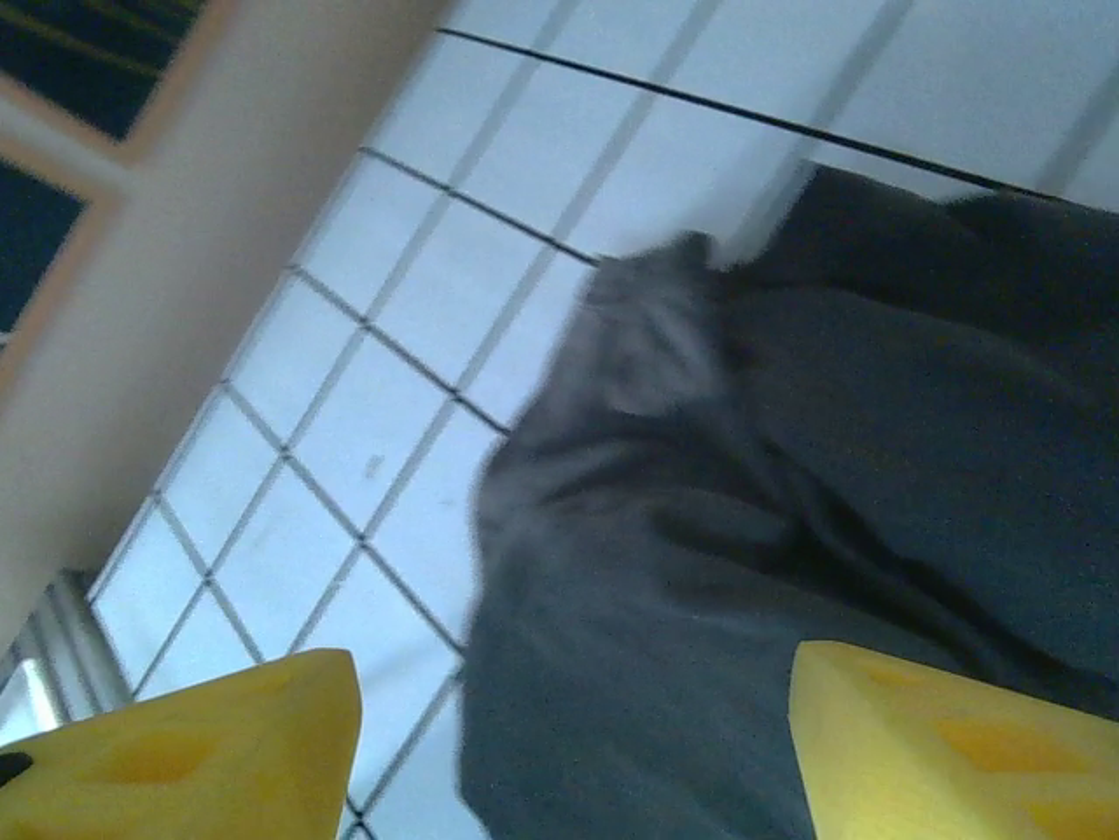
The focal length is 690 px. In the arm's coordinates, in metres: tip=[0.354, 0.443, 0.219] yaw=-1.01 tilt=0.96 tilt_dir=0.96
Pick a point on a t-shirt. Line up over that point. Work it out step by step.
T-shirt: pixel (787, 525)
Going straight down, the gripper lands at: (837, 694)
Offset right in the picture ≈ 0.004 m
Offset up in the picture ≈ 0.049 m
Picture right, in the arm's axes = (cos(yaw), sin(yaw)) = (cos(-1.01), sin(-1.01)) = (0.532, -0.847)
Picture up, in the arm's axes = (-sin(yaw), cos(yaw)) = (0.847, 0.532)
Move = offset right * picture right + offset up * picture up = 0.004 * (0.532, -0.847) + 0.049 * (0.847, 0.532) = (0.044, 0.023) m
New position = tip + move = (0.354, 0.443) + (0.044, 0.023) = (0.398, 0.466) m
Distance to move = sqrt(0.044^2 + 0.023^2) = 0.050 m
Lined up to begin with (within 0.02 m)? 0.050 >= 0.02, so no
